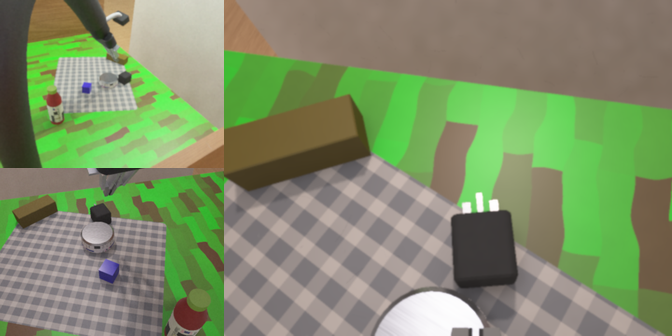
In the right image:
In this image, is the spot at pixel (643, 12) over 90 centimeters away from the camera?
no
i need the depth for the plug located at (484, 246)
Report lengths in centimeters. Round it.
~26 centimeters
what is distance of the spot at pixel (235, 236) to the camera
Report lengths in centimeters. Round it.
~33 centimeters
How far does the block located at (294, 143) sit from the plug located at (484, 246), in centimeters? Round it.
~18 centimeters
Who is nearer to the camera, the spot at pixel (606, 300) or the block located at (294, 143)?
the spot at pixel (606, 300)
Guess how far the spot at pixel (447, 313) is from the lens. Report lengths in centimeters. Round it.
~25 centimeters
